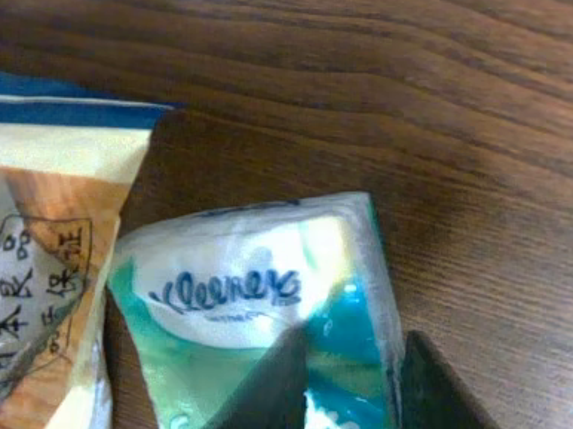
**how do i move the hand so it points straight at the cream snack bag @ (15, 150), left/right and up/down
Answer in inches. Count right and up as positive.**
(-2.3, 1.6)

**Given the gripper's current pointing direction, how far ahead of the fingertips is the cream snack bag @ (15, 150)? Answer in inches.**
0.2

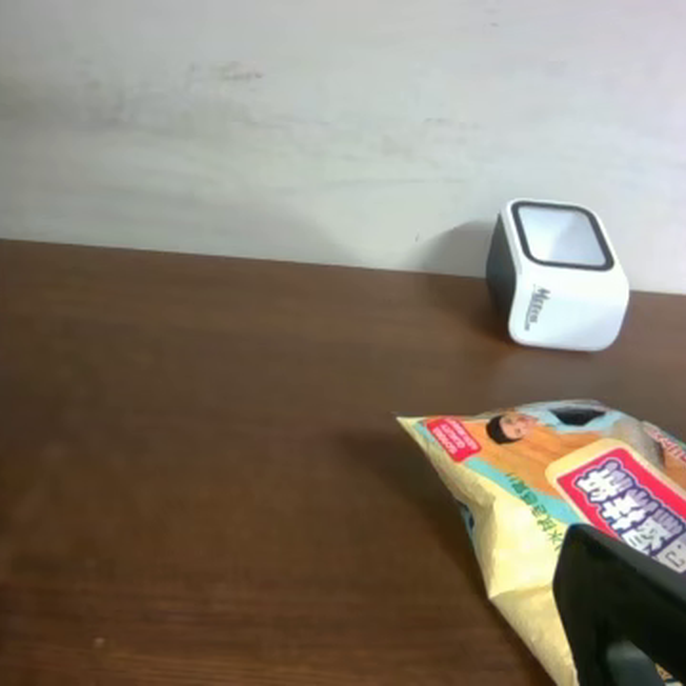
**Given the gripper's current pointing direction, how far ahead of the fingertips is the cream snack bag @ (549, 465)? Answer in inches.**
7.1

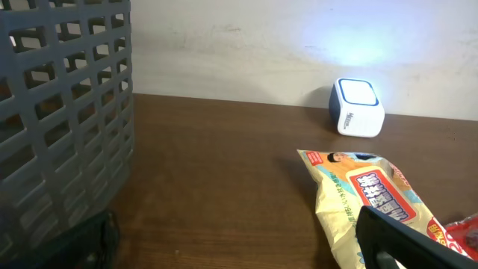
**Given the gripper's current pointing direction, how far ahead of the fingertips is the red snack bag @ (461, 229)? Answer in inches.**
5.4

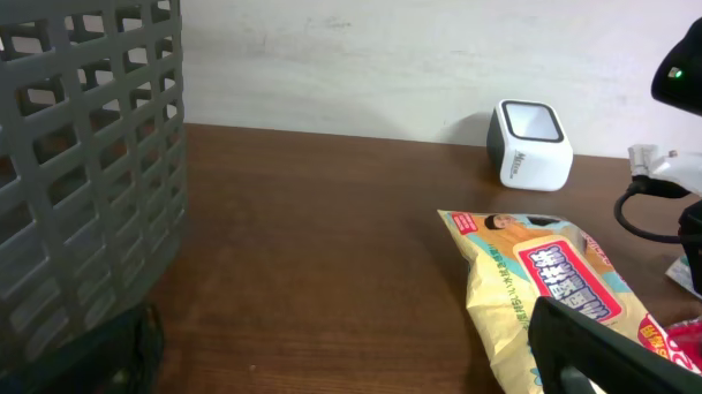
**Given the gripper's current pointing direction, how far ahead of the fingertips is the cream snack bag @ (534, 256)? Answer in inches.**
7.2

